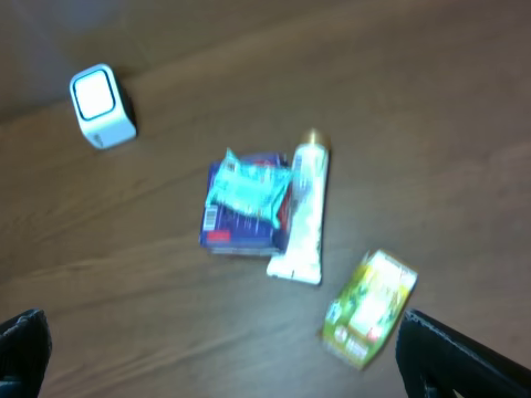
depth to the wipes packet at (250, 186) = 18.7 inches
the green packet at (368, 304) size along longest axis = 5.3 inches
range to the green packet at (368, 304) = 16.5 inches
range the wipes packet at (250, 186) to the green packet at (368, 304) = 8.0 inches
